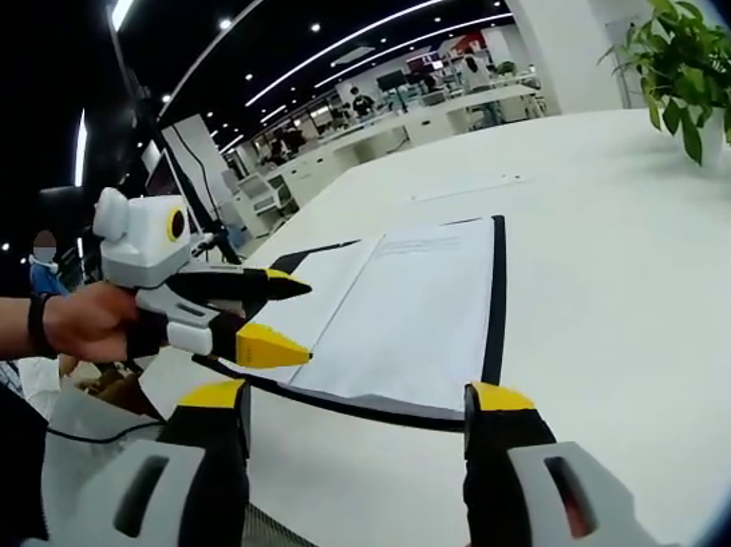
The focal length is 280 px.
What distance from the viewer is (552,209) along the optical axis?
34.6cm

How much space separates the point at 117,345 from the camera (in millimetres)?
165

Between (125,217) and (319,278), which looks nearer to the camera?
(125,217)

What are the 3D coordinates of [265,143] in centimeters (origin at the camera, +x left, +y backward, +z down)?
(195.9, -494.6, -257.7)

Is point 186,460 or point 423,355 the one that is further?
point 423,355

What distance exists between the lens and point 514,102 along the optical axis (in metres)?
3.59

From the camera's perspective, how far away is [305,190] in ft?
9.46

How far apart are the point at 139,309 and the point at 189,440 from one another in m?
0.13

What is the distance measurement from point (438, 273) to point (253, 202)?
3463 mm

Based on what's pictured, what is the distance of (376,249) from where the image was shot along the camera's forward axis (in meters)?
0.45

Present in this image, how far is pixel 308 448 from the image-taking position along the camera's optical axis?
215mm

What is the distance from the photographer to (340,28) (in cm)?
354.5

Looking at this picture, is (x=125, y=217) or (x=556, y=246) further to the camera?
(x=556, y=246)

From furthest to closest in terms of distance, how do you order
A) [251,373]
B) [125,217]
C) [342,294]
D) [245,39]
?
[245,39], [342,294], [251,373], [125,217]

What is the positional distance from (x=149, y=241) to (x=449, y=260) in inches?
12.54

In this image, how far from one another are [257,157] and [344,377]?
5.65 metres

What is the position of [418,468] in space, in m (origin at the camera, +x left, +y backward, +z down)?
(-0.040, -0.168, 0.142)

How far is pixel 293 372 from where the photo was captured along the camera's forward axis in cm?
29.3

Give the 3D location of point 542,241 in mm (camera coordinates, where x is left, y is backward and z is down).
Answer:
(-224, -305, -39)

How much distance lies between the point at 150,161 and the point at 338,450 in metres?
5.58

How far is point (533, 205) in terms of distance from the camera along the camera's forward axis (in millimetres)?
376

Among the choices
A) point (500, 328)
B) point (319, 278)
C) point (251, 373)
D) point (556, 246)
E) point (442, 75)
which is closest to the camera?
point (500, 328)

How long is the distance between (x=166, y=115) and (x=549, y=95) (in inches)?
210.82
